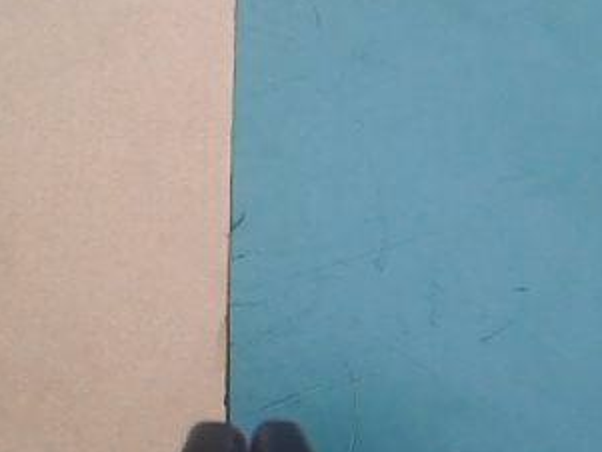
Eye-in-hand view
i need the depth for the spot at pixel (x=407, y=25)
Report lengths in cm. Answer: 31.9 cm
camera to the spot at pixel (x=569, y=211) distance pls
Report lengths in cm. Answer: 30.5 cm
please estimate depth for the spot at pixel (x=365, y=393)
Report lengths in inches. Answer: 11.6 in
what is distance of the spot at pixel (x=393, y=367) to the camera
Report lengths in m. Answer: 0.295 m
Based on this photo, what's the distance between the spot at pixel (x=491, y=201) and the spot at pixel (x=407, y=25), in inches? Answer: 2.5 in
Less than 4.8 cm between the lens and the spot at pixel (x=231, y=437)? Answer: nope
